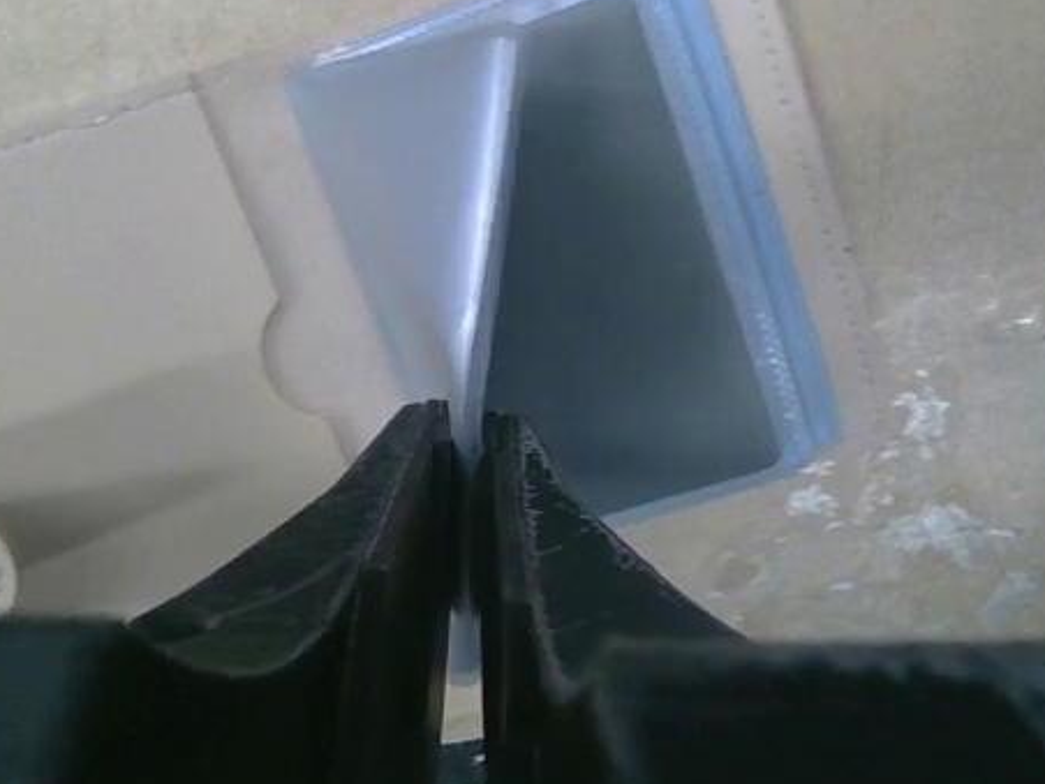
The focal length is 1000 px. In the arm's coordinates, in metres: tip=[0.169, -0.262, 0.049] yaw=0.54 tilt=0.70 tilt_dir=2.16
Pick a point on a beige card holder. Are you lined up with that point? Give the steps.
Beige card holder: pixel (107, 311)
Spot straight below the gripper: (483, 372)
Offset right in the image ≈ -0.072 m
Offset up in the image ≈ 0.009 m
Image right, in the arm's axes = (cos(yaw), sin(yaw)) = (cos(0.54), sin(0.54)) = (0.858, 0.514)
Image up, in the arm's axes = (-sin(yaw), cos(yaw)) = (-0.514, 0.858)
Move = offset right × image right + offset up × image up = -0.072 × (0.858, 0.514) + 0.009 × (-0.514, 0.858) = (-0.066, -0.029) m
Goal = tip + move = (0.169, -0.262) + (-0.066, -0.029) = (0.103, -0.291) m
Distance to move = √((-0.066)² + (-0.029)²) = 0.072 m
Lined up (within 0.02 m)? 0.072 ≥ 0.02, so no
